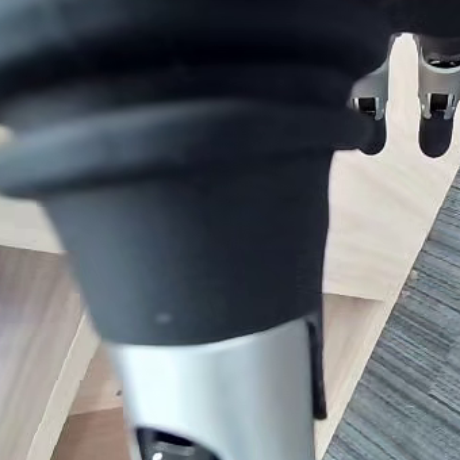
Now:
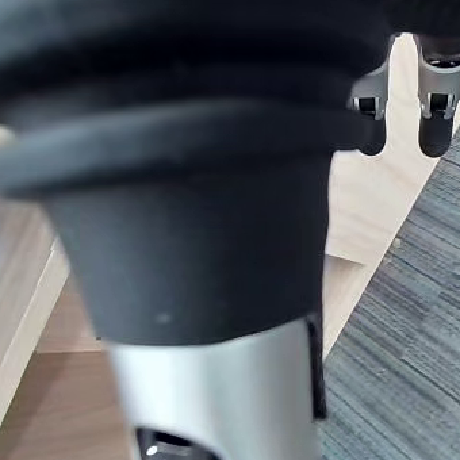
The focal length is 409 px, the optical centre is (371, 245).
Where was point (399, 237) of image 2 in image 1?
[416, 268]
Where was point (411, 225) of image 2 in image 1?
[427, 255]
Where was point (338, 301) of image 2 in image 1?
[360, 339]
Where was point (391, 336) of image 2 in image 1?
[417, 370]
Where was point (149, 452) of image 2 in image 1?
on the gripper
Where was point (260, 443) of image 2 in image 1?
on the gripper
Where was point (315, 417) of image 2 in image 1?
on the gripper
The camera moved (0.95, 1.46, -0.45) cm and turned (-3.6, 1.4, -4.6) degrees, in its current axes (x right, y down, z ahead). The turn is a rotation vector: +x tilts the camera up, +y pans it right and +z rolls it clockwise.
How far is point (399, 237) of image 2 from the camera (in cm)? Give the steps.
Match in image 1: (416, 268)
Lens distortion: small
Corrected for the turn = (416, 268) rotated by (3.6, -1.4, 4.6) degrees = (405, 245)
Shift in y = 245 - 237 = 8 px, too small to triangulate
Depth by eye: about 70.8 cm
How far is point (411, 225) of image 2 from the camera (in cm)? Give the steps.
Match in image 1: (427, 255)
Lens distortion: small
Corrected for the turn = (427, 255) rotated by (3.6, -1.4, 4.6) degrees = (417, 233)
Shift in y = 233 - 225 = 8 px, too small to triangulate
Depth by eye: about 70.1 cm
